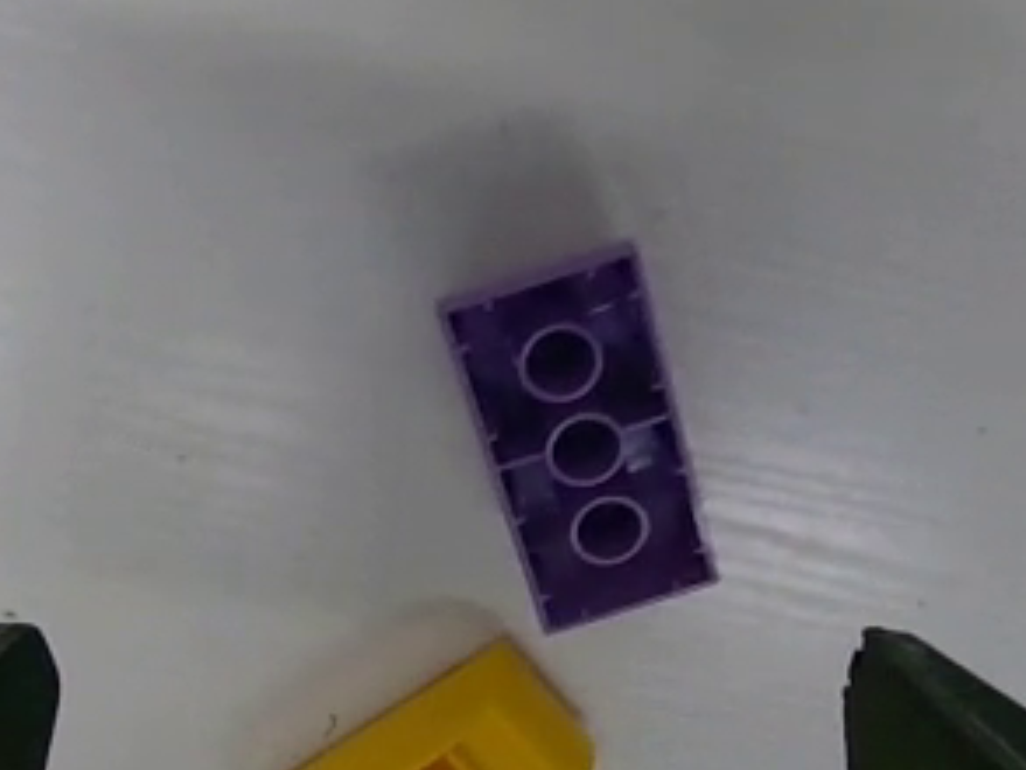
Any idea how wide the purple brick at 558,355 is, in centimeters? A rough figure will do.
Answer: 3 cm
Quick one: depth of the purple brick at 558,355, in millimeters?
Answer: 212 mm
